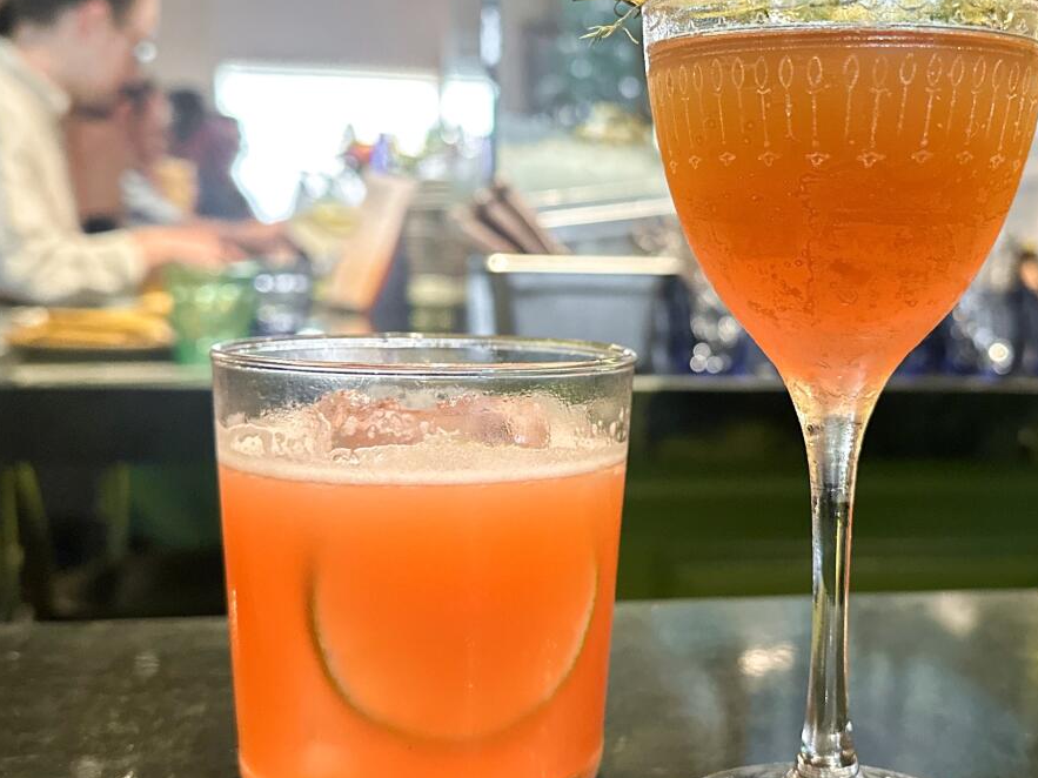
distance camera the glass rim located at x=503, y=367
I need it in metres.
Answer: 0.314
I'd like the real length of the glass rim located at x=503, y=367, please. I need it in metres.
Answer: 0.081
